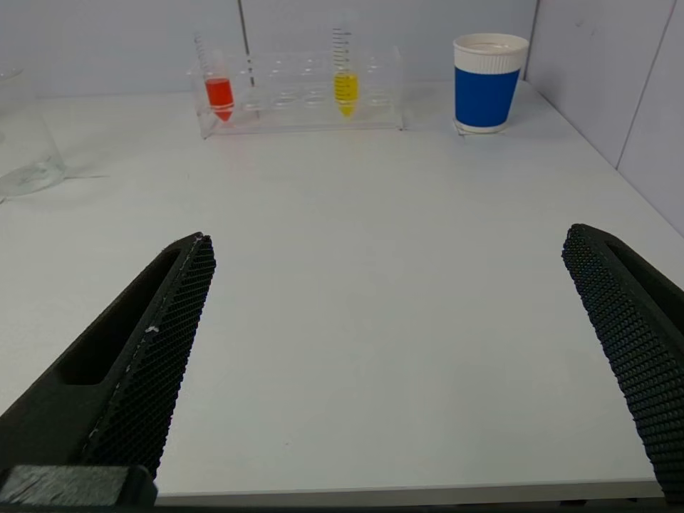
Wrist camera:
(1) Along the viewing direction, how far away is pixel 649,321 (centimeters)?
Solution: Approximately 8.5 cm.
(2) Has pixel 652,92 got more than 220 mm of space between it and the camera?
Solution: yes
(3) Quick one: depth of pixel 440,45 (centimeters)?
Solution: Depth: 65.1 cm.
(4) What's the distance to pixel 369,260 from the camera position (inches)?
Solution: Maybe 13.7 in.
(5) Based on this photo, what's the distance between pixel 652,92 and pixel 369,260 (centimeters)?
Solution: My estimate is 28.7 cm.
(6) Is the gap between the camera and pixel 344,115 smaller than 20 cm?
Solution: no
